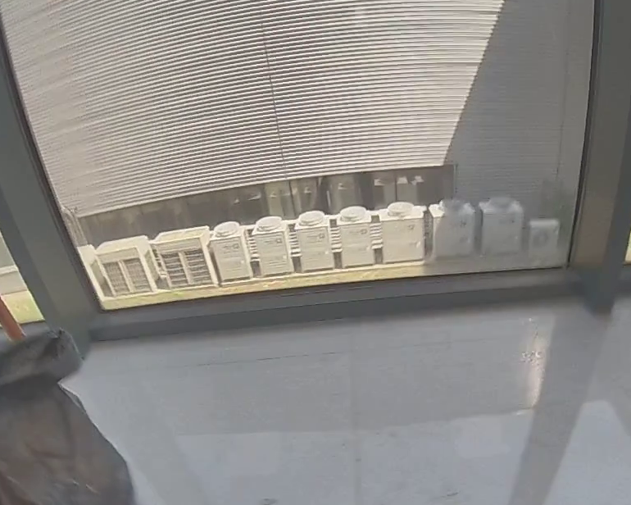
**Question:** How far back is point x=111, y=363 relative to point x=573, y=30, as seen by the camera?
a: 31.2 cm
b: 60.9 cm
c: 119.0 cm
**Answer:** a

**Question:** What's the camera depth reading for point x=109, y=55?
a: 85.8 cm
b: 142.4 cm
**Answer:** a

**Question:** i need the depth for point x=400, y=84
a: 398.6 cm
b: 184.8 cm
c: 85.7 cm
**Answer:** c

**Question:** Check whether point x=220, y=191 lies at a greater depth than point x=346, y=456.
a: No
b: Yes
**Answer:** b

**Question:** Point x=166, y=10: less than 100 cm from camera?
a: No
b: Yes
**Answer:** b

